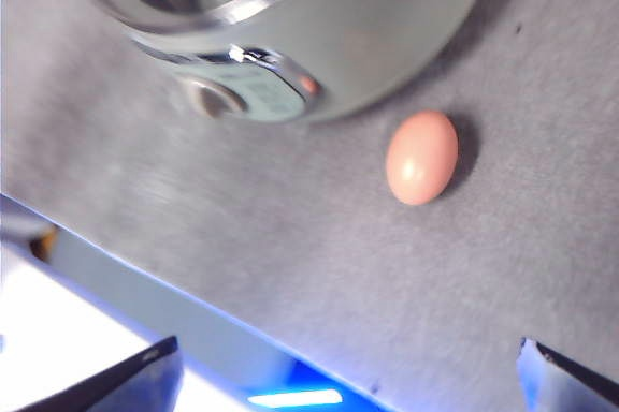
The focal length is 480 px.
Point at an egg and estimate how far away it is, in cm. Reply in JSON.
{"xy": [423, 147], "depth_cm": 28.6}
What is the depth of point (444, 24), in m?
0.284
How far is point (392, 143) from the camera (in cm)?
30.1
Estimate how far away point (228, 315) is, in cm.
37.1
